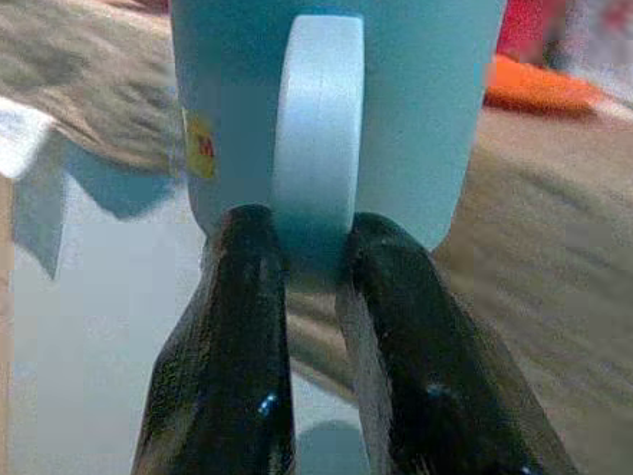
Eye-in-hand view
Using depth, how far is point [487, 29] from point [541, 93] (meters)? Round it. 0.28 metres
please estimate depth for point [343, 228]
(in meters) Round it. 0.09 metres
Could you tell me how far apart point [629, 381] and point [147, 260] really are (meters)? Round it. 0.31 metres
between point [147, 260] and point [198, 122] which is further from camera point [147, 260]
